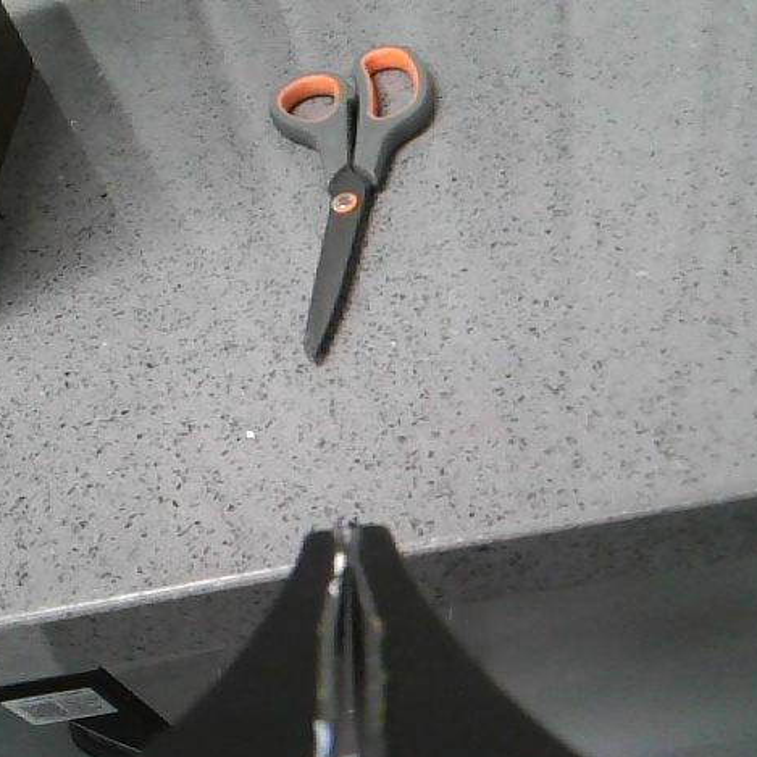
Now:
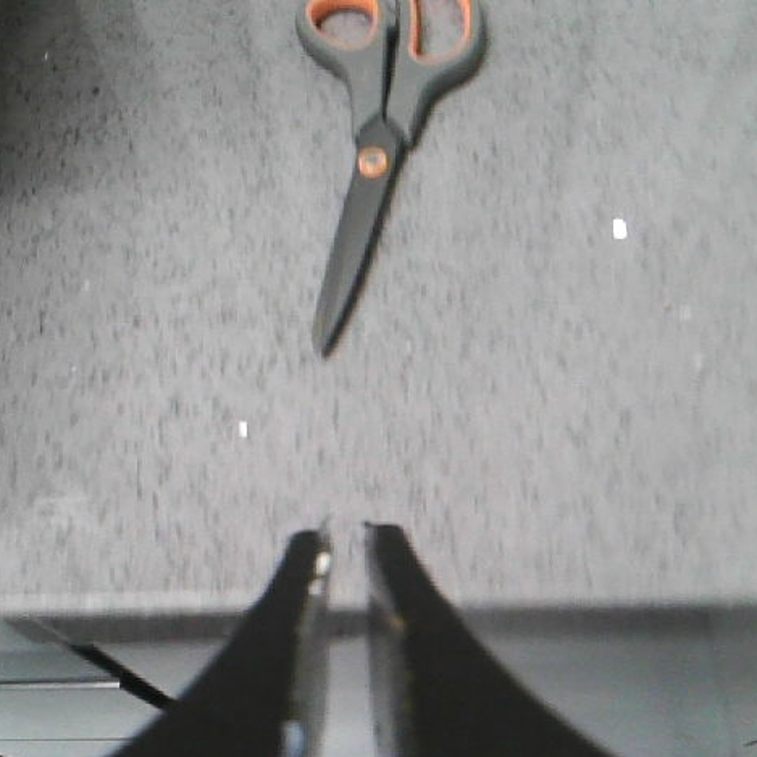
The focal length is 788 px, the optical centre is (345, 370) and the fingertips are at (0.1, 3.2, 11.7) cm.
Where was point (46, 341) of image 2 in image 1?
[71, 393]
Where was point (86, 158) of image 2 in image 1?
[98, 248]
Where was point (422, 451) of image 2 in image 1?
[413, 423]
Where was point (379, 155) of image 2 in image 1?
[350, 197]
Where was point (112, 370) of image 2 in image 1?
[130, 406]
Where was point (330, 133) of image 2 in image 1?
[307, 190]
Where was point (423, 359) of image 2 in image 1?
[407, 350]
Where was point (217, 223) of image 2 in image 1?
[214, 277]
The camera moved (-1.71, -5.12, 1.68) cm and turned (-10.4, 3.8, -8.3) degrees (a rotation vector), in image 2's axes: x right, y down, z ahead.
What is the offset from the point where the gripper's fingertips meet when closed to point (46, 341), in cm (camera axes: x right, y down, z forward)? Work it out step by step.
Same point in image 1: (71, 393)
Lens distortion: small
Corrected for the turn = (71, 393) rotated by (10.4, -3.8, 8.3) degrees = (16, 202)
Shift in y = 202 − 341 = -139 px
Pixels from centre = 202 − 370 = -168 px
Depth = (focal length × move down − pixels from centre × move ahead) ÷ shift = (788 × (-5.12) − (-168) × 1.68) ÷ (-139) = (-4034.56 − (-282.24)) ÷ (-139) = -3752.32 ÷ (-139) = 27.0 cm
Right of the camera = (x − centre x) × depth ÷ focal length = (46 − 345) × 27.0 ÷ 788 = -10.2 cm
Down from the camera = (y − centre y) × depth ÷ focal length = (341 − 370) × 27.0 ÷ 788 = -1.0 cm
Offset = (right, down, depth) − fingertips = (-10.2, -1.0, 27.0) − (0.1, 3.2, 11.7) = (-10.3, -4.2, 15.3) cm
Is that point where the fingertips would close? no
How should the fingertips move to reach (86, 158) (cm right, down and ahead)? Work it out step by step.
Same point in image 1: (98, 248)
Lens distortion: small
Corrected for the turn = (98, 248) rotated by (10.4, -3.8, 8.3) degrees = (58, 49)
Shift in y = 49 − 158 = -109 px
Pixels from centre = 49 − 370 = -321 px
Depth = (focal length × move down − pixels from centre × move ahead) ÷ shift = (788 × (-5.12) − (-321) × 1.68) ÷ (-109) = (-4034.56 − (-539.28)) ÷ (-109) = -3495.28 ÷ (-109) = 32.1 cm
Right of the camera ≈ -10.4 cm
Down from the camera ≈ -8.5 cm
Offset = (right, down, depth) − fingertips = (-10.4, -8.5, 32.1) − (0.1, 3.2, 11.7) = (-10.5, -11.7, 20.4) cm
Is that point where the fingertips would close? no
